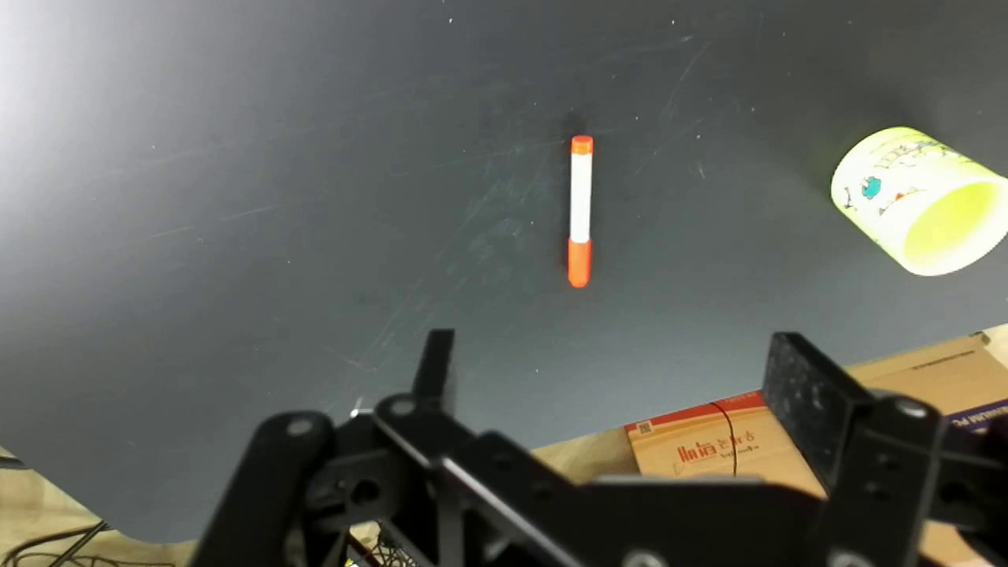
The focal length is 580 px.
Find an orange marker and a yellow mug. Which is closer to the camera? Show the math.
Orange marker: pixel (581, 209), depth: about 47.8 cm
Yellow mug: pixel (906, 189), depth: about 43.1 cm
Compare the depths: 43.1 < 47.8
Closer to the camera: yellow mug
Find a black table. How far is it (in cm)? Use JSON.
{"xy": [236, 316], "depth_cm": 52.8}
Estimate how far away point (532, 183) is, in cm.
47.8
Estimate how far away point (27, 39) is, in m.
0.377
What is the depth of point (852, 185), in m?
0.481
